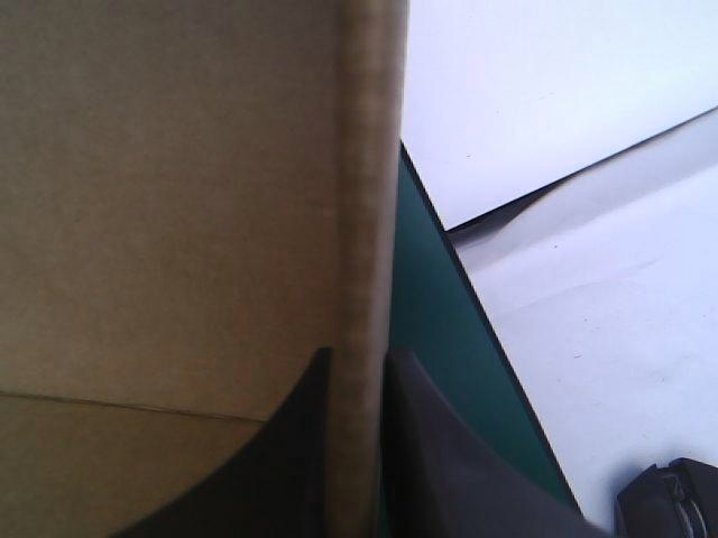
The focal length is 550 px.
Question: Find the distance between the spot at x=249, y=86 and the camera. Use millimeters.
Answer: Approx. 157mm

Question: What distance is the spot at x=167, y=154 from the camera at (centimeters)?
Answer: Approx. 16.2cm

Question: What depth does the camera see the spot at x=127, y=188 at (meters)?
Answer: Approx. 0.165m

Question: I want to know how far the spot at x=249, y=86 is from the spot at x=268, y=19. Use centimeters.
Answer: Approx. 1.9cm

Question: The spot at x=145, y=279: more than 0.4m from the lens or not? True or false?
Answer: False

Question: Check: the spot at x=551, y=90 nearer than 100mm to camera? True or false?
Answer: False

